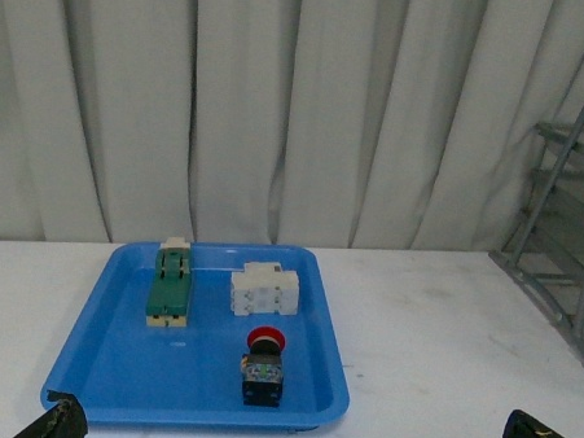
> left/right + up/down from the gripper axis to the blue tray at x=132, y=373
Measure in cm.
left by 11.2 centimeters, down by 25.0 centimeters
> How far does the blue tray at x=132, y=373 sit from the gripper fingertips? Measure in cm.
42.5 centimeters
